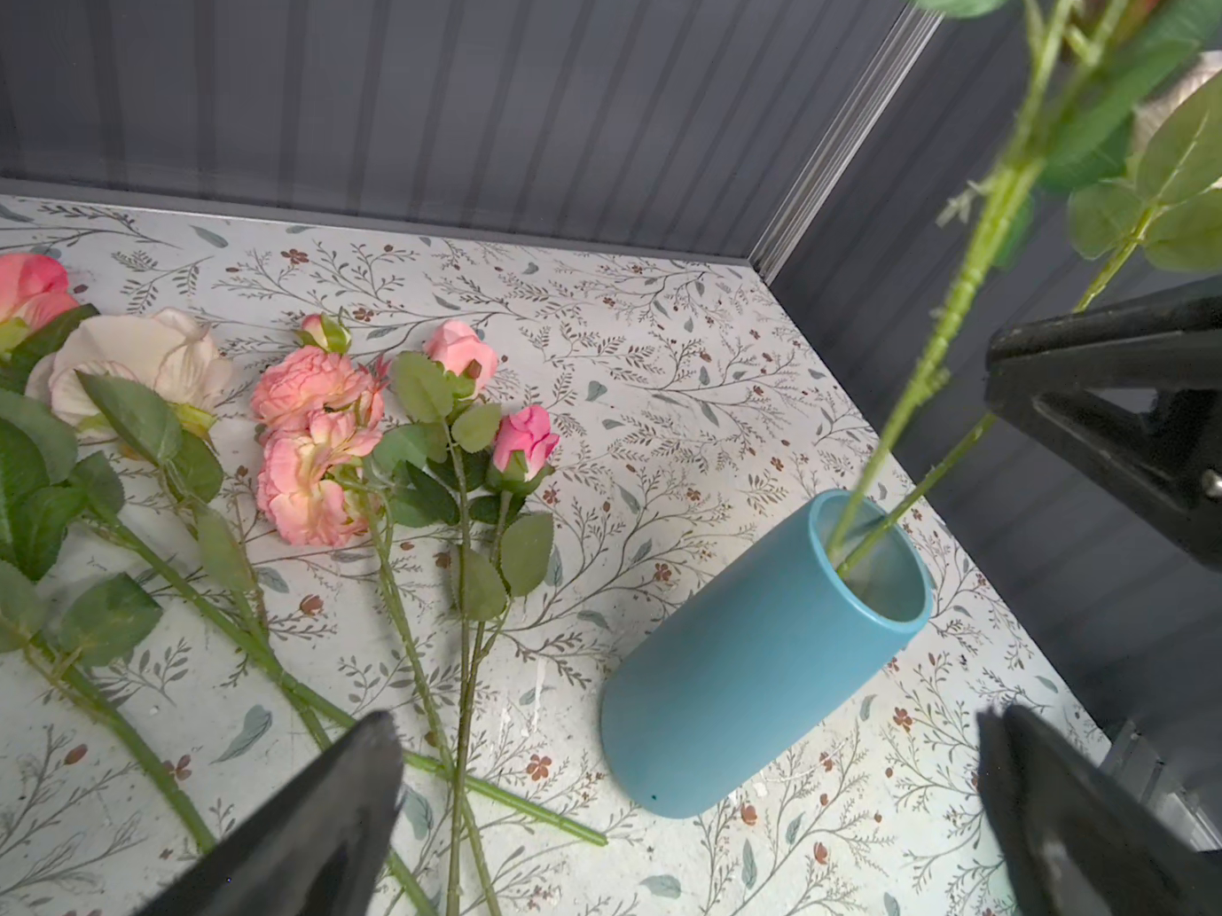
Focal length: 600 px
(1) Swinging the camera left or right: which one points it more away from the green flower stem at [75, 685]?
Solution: right
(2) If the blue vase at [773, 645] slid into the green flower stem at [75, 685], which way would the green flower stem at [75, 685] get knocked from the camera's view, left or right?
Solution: left
